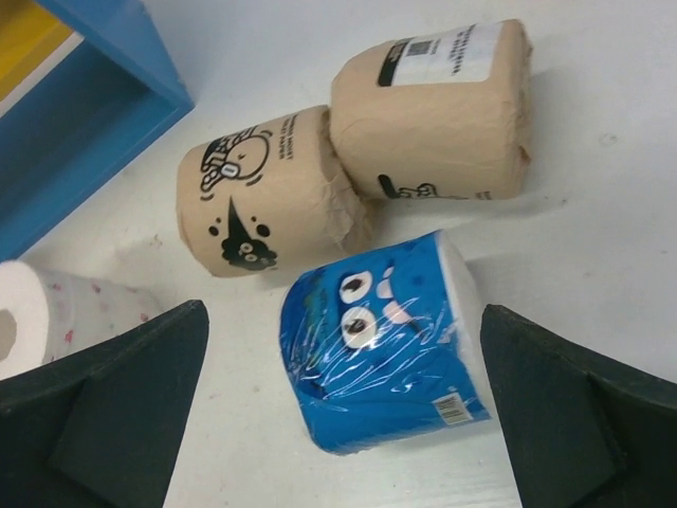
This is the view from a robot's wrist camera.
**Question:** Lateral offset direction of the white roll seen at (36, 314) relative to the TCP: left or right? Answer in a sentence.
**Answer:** I'm going with left.

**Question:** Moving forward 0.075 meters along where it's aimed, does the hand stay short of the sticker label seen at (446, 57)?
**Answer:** Yes

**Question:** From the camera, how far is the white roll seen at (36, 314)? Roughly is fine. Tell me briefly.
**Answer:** Close to 0.32 meters.

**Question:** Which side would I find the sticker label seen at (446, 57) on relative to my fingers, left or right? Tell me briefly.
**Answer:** Going by the photo, right.

